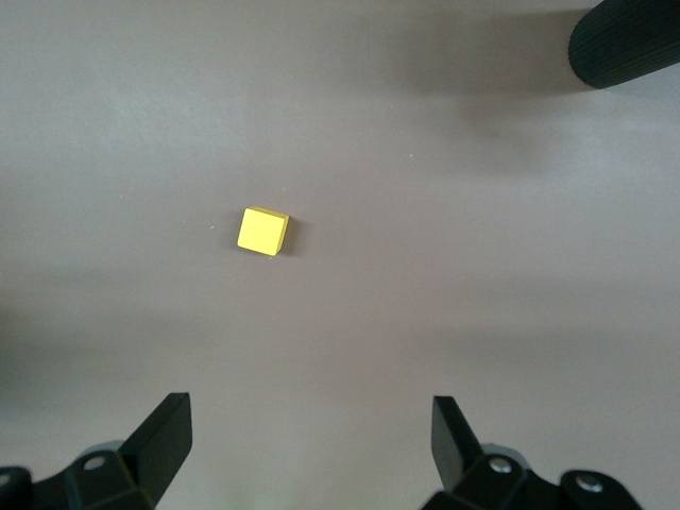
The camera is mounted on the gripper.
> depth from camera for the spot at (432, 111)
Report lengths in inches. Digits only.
20.7
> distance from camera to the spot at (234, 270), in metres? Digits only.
0.572
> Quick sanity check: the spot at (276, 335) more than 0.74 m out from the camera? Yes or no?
No
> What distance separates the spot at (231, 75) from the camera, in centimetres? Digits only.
52.4
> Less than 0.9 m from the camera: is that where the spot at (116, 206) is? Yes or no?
Yes
